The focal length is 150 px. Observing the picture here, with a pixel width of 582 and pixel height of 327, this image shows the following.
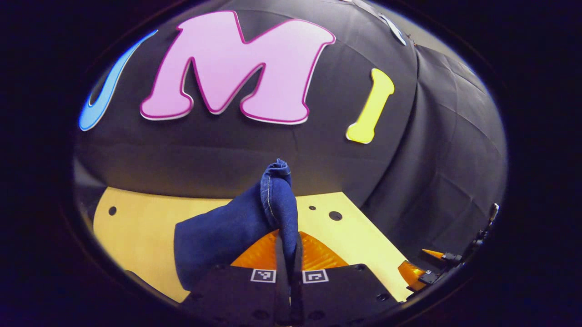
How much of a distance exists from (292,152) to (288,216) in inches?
10.54

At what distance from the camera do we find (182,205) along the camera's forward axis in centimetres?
38.4

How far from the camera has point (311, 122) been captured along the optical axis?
33.2 centimetres

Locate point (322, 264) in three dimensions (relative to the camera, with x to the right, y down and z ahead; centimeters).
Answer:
(2.1, 7.1, 7.1)

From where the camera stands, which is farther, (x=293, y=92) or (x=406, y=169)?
(x=406, y=169)

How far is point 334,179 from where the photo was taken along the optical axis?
21.13 inches

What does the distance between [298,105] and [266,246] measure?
294 millimetres

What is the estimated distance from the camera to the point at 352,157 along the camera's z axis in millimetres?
479

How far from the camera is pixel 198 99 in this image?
203 mm

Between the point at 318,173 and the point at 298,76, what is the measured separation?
1.117ft

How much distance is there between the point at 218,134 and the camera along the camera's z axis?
273 millimetres

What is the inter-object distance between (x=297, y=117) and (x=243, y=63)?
0.582ft

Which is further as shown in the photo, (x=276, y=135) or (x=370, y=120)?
(x=370, y=120)

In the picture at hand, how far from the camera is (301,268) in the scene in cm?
6.8

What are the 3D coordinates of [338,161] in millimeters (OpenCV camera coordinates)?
(161, -19, 467)

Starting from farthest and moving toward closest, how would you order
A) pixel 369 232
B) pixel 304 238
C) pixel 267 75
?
pixel 369 232 → pixel 267 75 → pixel 304 238

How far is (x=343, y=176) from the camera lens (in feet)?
1.776
